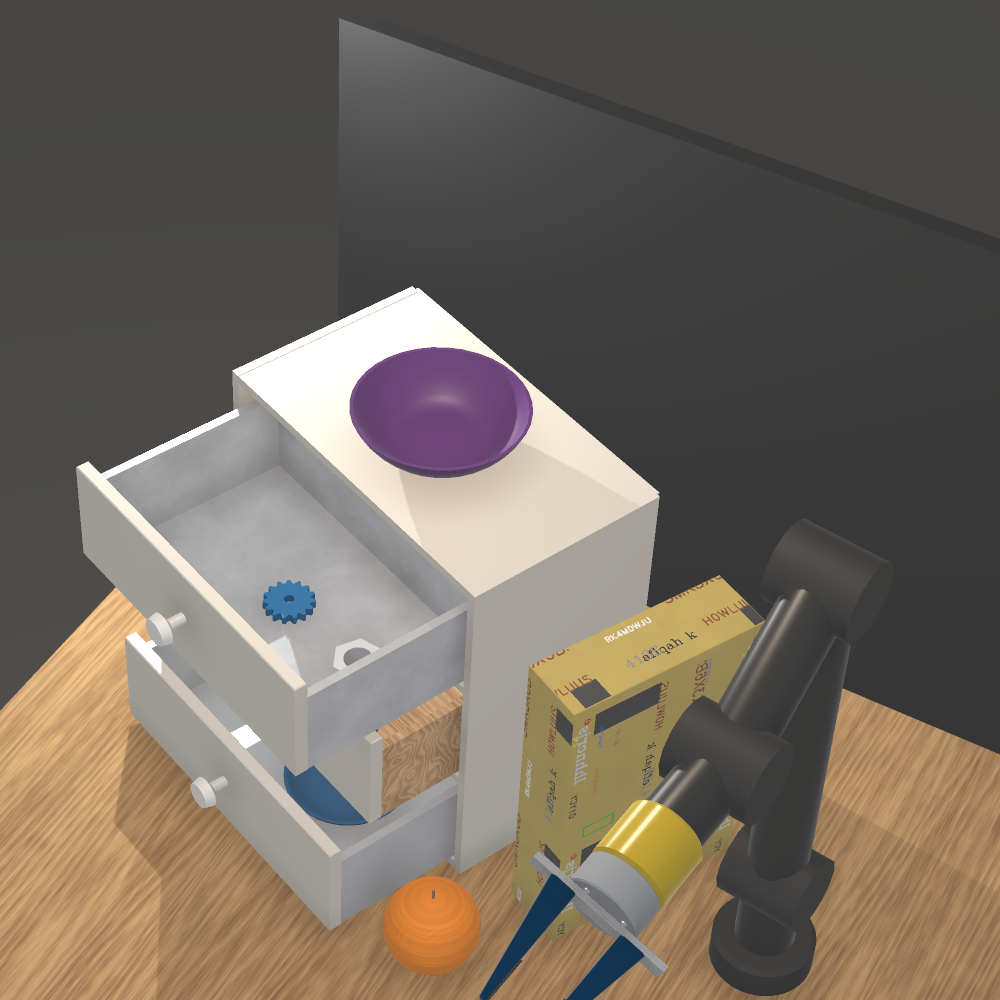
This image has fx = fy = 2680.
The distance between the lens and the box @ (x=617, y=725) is 2.1 metres.
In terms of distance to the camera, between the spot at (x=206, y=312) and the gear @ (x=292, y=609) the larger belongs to the spot at (x=206, y=312).
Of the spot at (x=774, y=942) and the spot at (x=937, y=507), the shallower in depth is the spot at (x=774, y=942).
